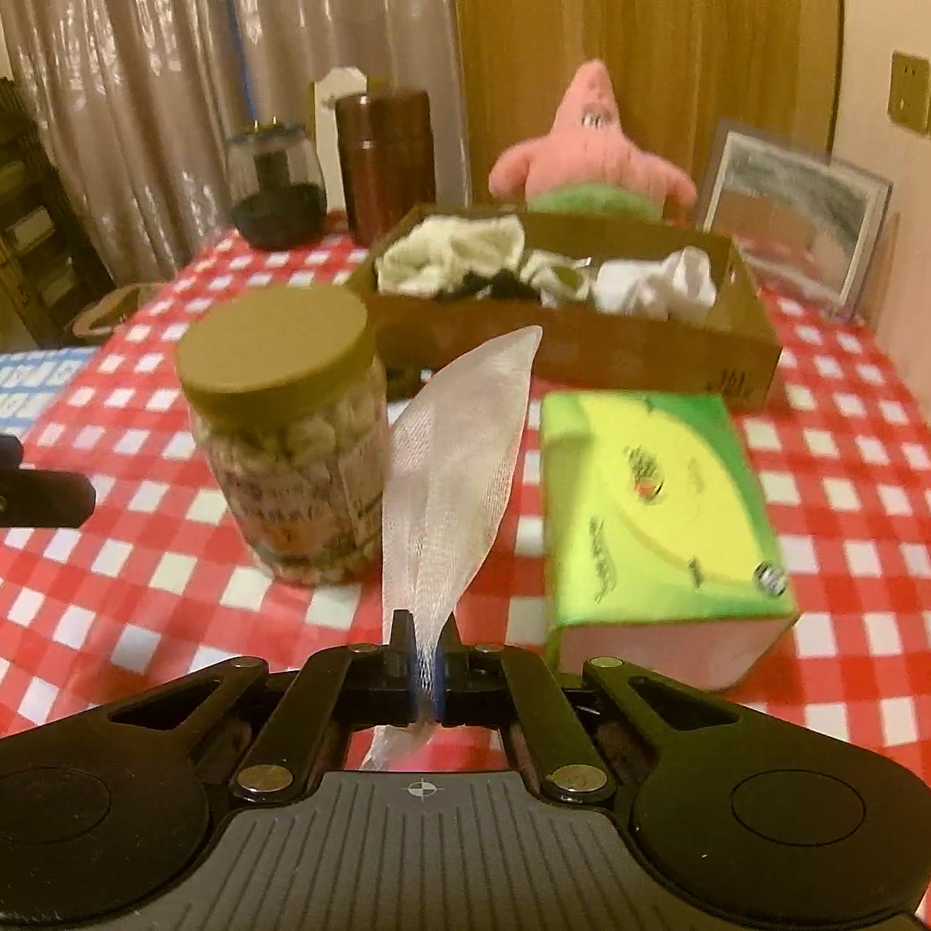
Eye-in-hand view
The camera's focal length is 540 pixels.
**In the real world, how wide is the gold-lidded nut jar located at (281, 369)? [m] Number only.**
0.09

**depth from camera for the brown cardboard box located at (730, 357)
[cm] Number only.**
32

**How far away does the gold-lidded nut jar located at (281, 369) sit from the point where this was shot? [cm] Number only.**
21

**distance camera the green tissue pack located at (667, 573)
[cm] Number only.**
18

